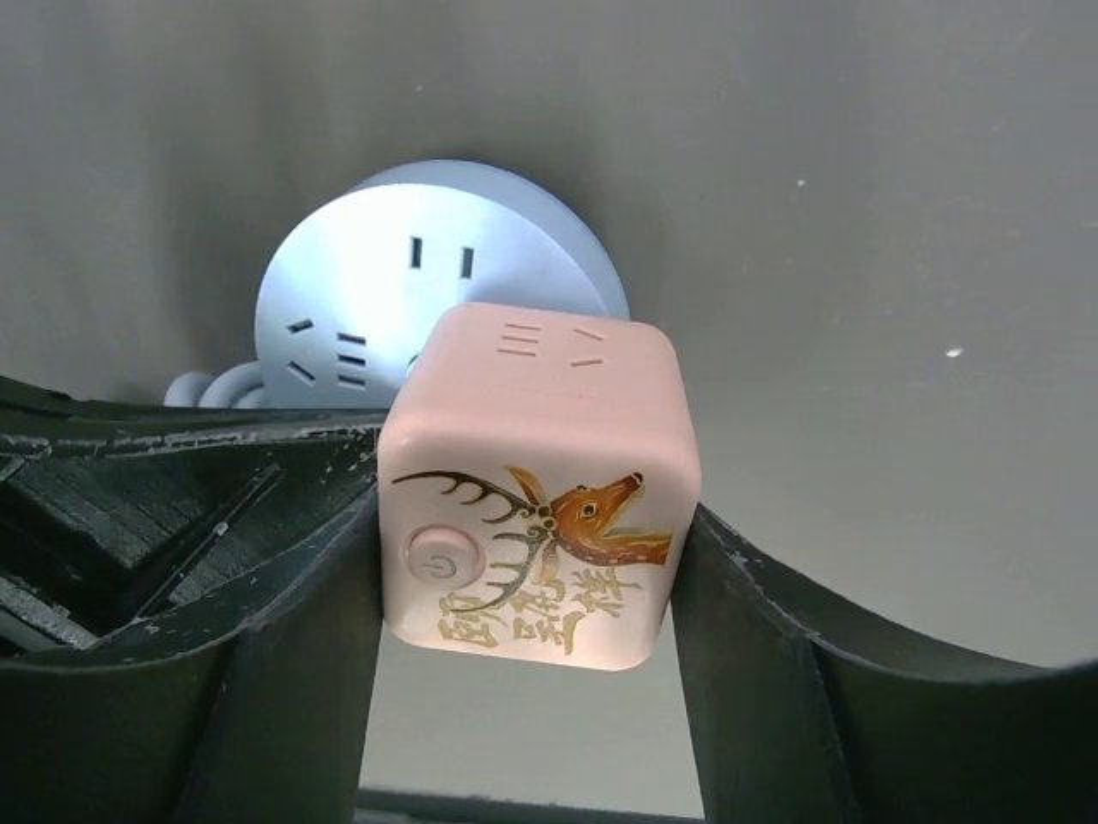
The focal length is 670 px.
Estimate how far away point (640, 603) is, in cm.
13.1
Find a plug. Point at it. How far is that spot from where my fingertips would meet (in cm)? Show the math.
Where the fingertips would meet: at (532, 509), depth ≈ 14.9 cm
Plug: at (539, 467), depth ≈ 11.9 cm
Ahead = object depth − fingertip depth = 11.9 − 14.9 = -3.0 cm
Right of the fingertips ≈ 0.2 cm
Down from the fingertips ≈ -1.1 cm
Distance = √(ahead² + right² + down²) = √((-3.0)² + 0.2² + (-1.1)²) = 3.2 cm
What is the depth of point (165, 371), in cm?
23.5
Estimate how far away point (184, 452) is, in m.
0.15
